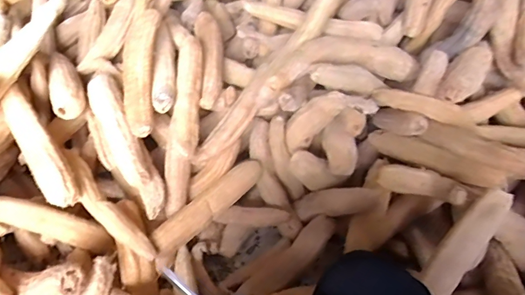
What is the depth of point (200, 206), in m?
0.951
